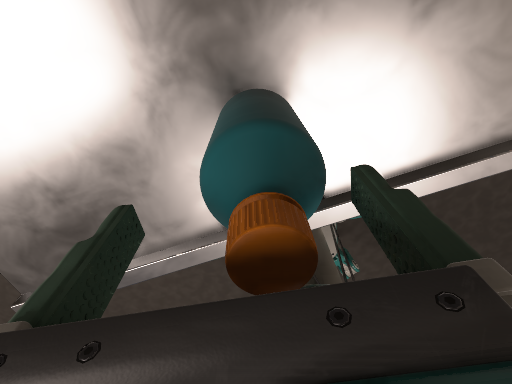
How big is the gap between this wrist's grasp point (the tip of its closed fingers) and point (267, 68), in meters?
0.129

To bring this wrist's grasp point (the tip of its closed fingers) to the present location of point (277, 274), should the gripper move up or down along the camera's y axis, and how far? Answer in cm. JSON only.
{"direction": "down", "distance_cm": 2.3}

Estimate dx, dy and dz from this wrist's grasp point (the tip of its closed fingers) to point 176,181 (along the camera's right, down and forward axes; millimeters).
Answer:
(-67, -15, 120)

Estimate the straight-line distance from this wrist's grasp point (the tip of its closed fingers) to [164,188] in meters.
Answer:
0.146

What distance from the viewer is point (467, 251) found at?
82 millimetres

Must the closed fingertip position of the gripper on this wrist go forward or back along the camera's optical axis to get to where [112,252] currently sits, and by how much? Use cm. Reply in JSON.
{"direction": "back", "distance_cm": 2.6}

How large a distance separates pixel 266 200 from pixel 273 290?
32mm

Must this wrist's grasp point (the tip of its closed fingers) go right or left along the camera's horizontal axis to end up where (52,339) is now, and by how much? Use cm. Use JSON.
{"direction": "left", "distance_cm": 3.7}

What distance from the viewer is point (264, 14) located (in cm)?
21.4

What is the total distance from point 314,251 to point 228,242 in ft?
0.095

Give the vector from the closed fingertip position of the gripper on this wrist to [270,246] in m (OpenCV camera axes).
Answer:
(0.012, 0.012, -0.057)

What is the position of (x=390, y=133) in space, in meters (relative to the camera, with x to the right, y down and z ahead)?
(0.117, -0.051, 0.257)

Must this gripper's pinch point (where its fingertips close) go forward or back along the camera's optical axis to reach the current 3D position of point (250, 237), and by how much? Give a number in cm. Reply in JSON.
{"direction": "back", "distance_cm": 5.8}

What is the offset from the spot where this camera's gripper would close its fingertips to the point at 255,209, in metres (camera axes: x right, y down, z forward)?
(0.007, 0.001, -0.050)

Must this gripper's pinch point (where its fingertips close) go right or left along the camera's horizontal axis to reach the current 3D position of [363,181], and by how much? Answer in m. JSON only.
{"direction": "right", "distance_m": 0.054}

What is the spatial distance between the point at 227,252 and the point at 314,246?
29 millimetres

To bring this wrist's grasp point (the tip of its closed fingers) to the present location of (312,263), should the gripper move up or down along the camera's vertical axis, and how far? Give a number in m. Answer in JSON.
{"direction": "down", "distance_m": 0.019}

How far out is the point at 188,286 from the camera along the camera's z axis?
1.481m

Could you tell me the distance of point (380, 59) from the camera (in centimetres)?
22.9

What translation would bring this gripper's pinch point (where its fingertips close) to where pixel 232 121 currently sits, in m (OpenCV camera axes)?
(-0.005, -0.042, 0.000)
